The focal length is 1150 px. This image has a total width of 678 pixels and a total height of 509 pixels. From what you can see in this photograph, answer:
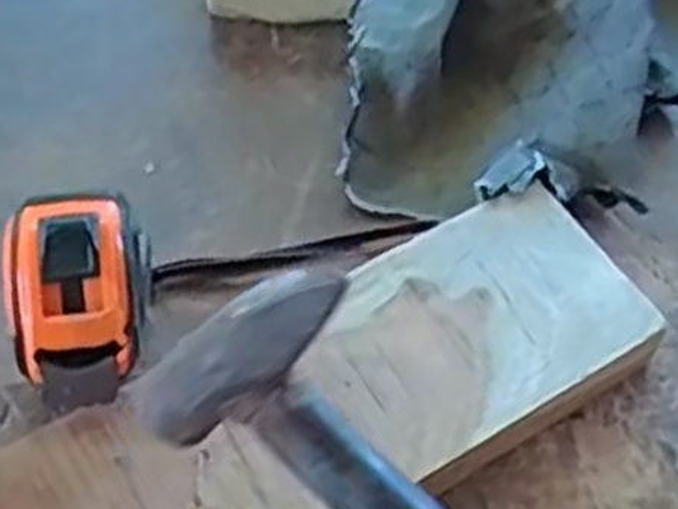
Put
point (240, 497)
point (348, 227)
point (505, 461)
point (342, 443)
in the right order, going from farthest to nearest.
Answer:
point (348, 227) > point (505, 461) > point (240, 497) > point (342, 443)

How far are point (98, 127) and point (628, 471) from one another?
253 mm

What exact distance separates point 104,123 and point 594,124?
0.205m

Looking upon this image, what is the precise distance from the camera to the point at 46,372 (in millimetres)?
374

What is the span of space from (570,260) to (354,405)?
101 mm

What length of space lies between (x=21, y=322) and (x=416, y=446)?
0.134 meters

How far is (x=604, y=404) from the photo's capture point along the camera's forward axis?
42.8 cm

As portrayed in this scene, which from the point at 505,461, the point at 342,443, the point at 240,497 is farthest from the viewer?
the point at 505,461

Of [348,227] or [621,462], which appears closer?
[621,462]

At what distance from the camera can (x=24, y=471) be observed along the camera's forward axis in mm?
373

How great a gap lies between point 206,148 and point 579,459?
0.197m

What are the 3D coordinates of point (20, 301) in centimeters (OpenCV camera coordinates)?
(-10.2, 1.5, 37.4)

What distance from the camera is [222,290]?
0.446 meters

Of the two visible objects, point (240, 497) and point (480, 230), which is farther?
point (480, 230)

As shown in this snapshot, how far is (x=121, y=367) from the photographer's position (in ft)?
1.236

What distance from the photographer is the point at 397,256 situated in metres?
0.429

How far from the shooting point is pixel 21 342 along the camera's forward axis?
37.3cm

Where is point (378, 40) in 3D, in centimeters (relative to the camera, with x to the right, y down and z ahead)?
(1.6, -8.9, 47.6)

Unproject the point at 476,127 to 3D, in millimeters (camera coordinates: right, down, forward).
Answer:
(60, -55, 496)

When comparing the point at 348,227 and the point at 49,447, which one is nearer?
the point at 49,447

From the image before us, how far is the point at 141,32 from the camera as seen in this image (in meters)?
0.518

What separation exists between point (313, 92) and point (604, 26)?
129 mm

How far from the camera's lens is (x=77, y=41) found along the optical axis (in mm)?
514
